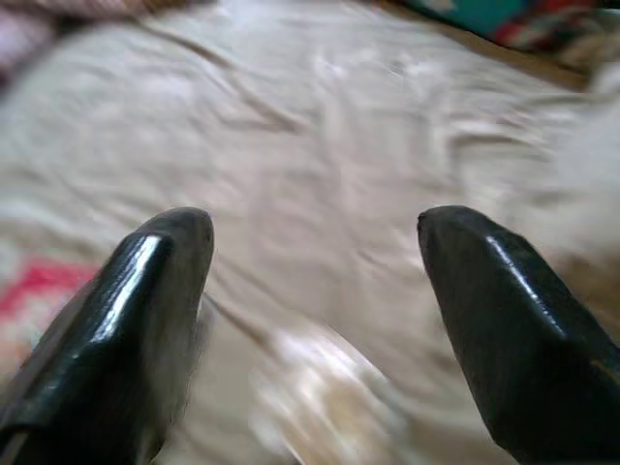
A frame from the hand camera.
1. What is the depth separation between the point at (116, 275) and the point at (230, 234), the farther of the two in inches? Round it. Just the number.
12
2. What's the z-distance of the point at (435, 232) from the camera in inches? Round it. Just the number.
4
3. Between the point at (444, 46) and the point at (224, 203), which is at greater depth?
point at (444, 46)
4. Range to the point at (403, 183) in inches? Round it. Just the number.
17
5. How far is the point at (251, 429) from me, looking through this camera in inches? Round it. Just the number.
10
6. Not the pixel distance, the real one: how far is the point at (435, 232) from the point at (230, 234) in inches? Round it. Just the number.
11
